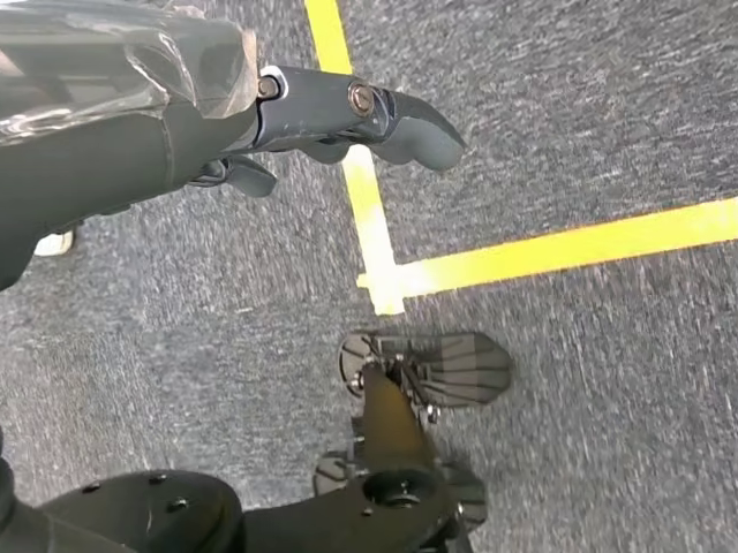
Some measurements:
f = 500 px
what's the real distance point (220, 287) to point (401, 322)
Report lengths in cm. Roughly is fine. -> That's roughly 9 centimetres.
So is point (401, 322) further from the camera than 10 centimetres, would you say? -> Yes
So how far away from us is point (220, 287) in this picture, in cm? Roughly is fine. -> The camera is 23 centimetres from point (220, 287).
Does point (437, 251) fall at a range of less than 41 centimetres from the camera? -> Yes
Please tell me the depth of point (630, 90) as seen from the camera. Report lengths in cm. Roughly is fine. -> Roughly 16 centimetres.
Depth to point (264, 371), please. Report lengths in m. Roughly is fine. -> I'd estimate 0.23 metres.
